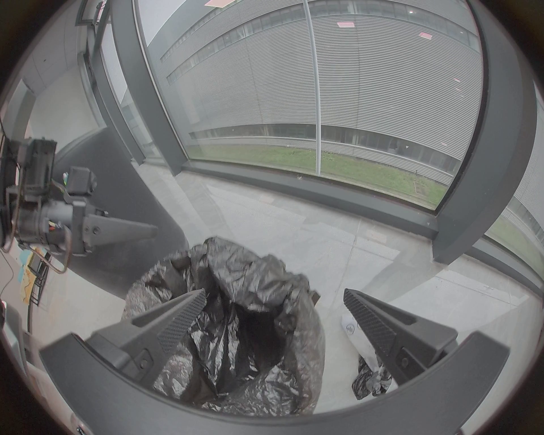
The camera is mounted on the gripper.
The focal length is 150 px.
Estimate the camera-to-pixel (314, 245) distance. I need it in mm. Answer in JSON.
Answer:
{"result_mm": 411}
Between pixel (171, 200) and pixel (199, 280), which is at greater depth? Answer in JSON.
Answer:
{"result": "pixel (171, 200)"}
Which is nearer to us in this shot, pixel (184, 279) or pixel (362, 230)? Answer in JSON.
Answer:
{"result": "pixel (184, 279)"}
